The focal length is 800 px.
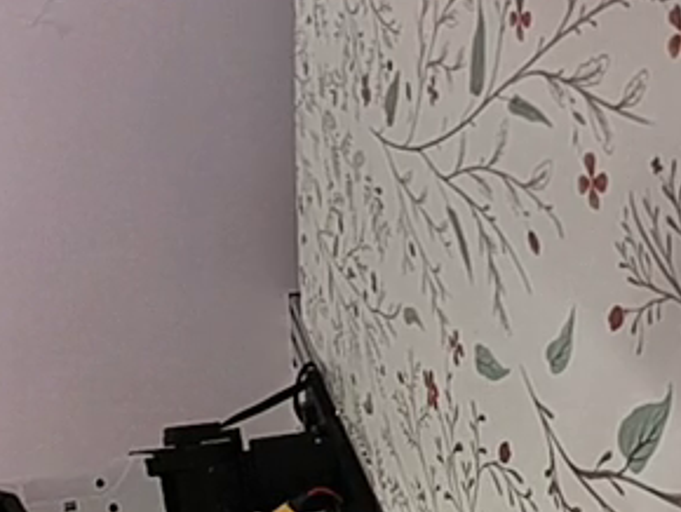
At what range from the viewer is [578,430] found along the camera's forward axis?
0.728ft

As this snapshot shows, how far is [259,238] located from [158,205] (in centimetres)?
9.9

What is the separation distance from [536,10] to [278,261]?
1.819 ft

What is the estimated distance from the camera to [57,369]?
75.4 cm

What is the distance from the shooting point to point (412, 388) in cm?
39.1

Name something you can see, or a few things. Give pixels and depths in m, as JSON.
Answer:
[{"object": "power strip", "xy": [240, 487], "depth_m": 0.558}]

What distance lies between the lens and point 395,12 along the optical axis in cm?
35.8

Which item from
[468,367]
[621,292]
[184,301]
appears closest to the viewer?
[621,292]

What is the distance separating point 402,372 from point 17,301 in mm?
461

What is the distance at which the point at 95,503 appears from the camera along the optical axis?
495 millimetres

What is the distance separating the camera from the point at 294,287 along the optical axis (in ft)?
2.53

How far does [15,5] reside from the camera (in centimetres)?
62.0

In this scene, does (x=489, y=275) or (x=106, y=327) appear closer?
(x=489, y=275)

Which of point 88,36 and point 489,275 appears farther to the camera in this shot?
point 88,36

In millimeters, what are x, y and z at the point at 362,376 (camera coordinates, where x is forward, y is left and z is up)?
(494, -13, -75)

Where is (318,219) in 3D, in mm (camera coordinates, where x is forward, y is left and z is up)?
(588, 16, 27)

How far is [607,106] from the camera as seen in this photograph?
0.19 metres

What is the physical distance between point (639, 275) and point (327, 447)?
0.43m
